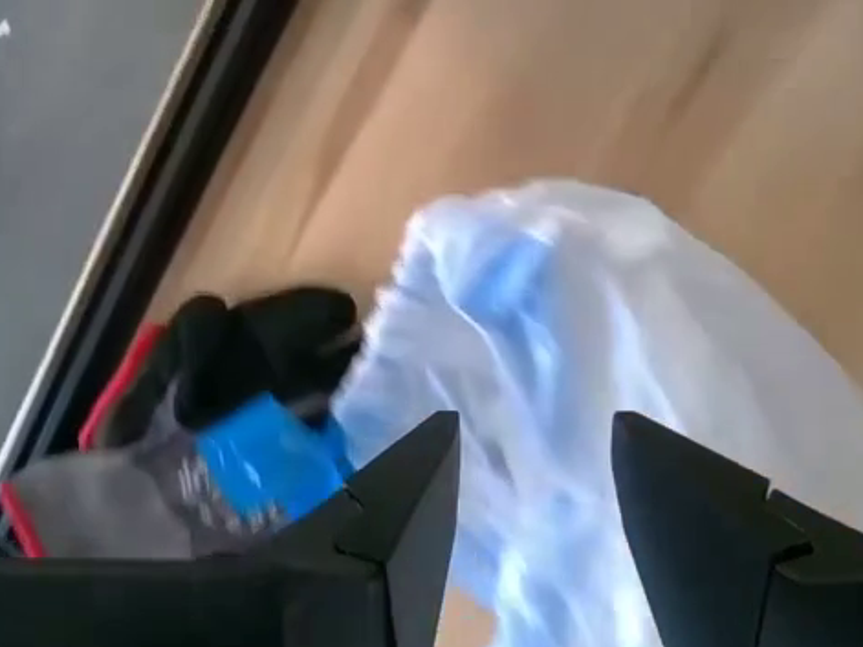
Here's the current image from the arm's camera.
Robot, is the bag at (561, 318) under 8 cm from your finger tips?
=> Yes
